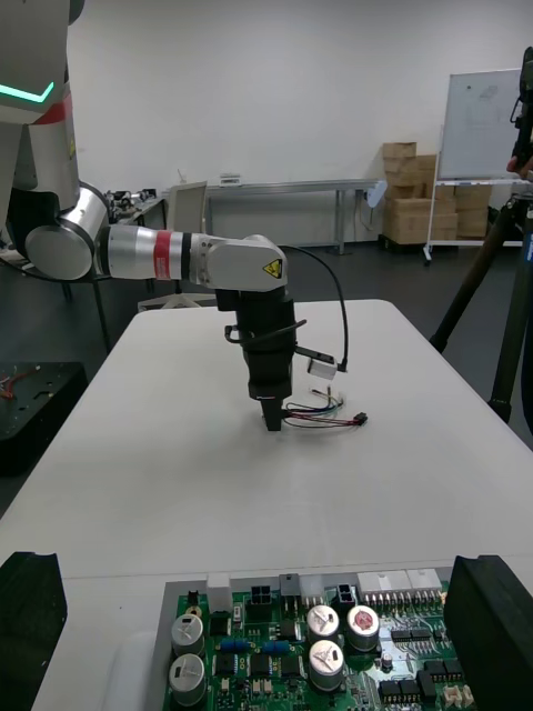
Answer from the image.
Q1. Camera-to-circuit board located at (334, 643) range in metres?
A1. 0.23 m

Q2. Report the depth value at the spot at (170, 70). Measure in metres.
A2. 4.49 m

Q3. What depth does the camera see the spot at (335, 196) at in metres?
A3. 5.05 m

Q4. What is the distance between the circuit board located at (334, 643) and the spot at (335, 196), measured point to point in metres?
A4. 5.29 m

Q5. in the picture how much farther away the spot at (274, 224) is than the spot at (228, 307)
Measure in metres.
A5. 4.56 m

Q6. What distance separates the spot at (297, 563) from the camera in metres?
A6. 0.46 m

